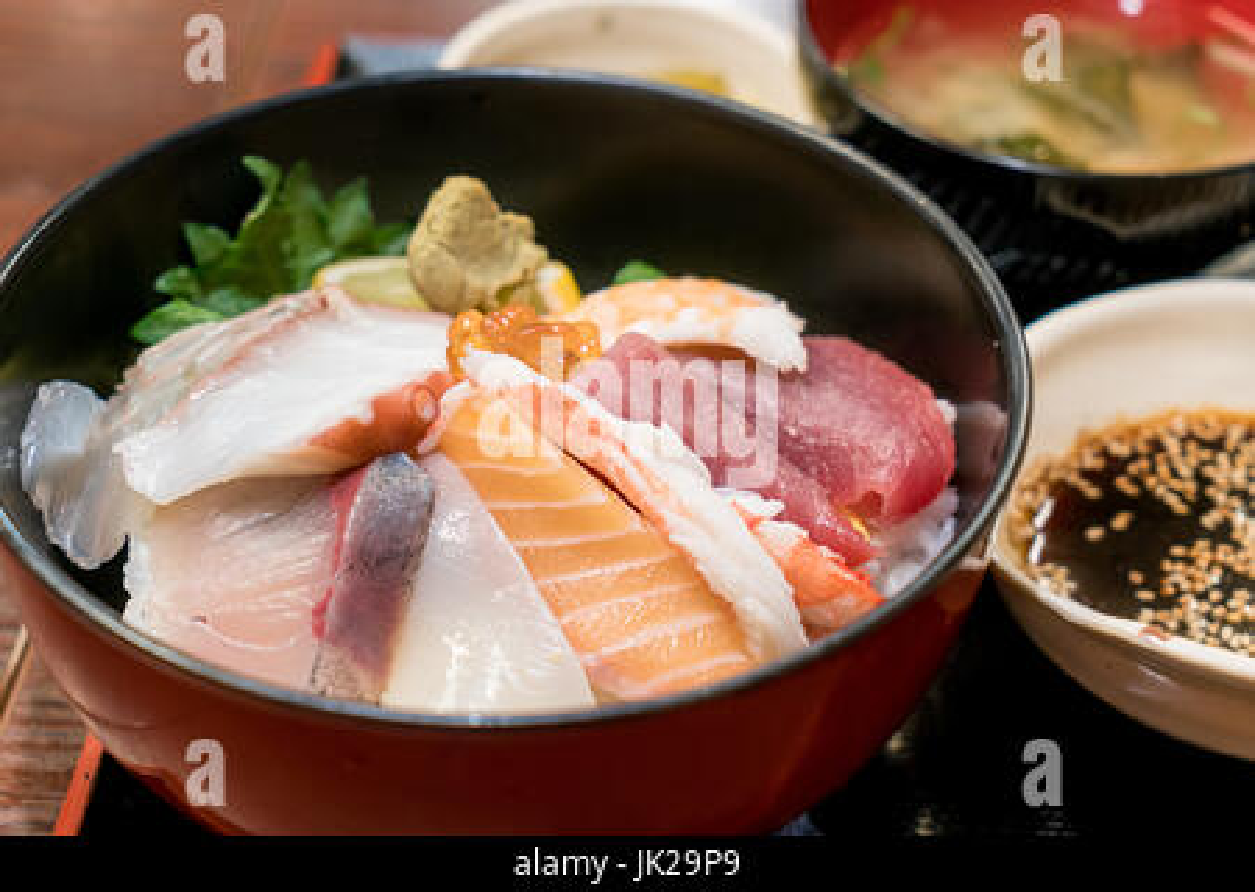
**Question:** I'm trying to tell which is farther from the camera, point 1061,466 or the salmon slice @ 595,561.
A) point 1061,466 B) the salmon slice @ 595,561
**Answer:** A) point 1061,466

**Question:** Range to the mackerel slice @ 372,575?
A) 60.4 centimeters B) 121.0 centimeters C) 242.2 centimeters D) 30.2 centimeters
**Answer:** D) 30.2 centimeters

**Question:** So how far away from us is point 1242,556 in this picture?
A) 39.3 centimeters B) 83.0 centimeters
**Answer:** A) 39.3 centimeters

